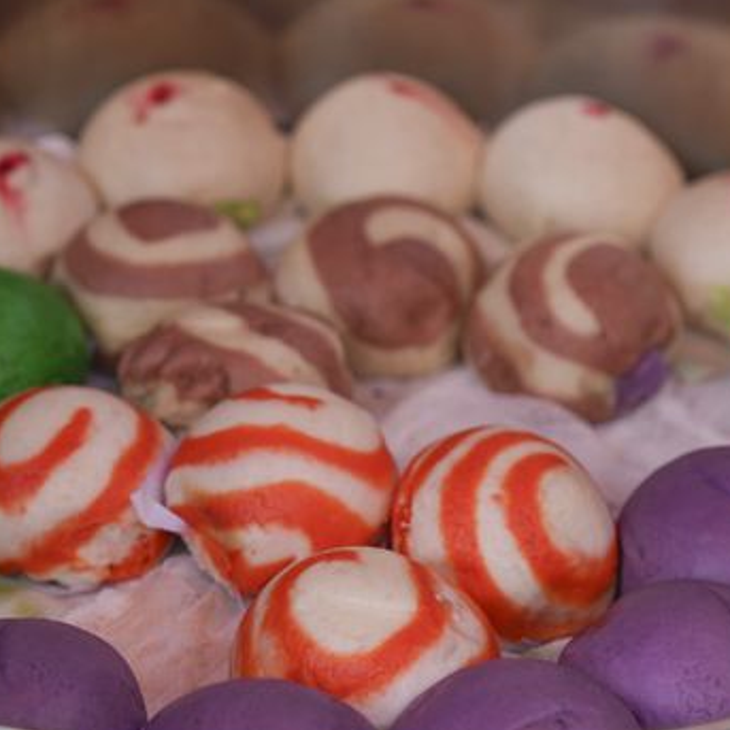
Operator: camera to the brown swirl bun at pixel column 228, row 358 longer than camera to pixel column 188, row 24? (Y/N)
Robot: N
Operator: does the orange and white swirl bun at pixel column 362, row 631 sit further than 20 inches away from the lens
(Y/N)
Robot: Y
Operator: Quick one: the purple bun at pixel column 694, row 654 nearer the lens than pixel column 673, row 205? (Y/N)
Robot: Y
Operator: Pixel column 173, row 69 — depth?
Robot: That's 109 centimeters.
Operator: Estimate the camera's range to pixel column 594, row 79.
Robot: 109 centimeters from the camera.
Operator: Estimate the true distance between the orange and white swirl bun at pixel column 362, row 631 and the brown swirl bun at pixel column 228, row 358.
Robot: About 15 centimeters apart.
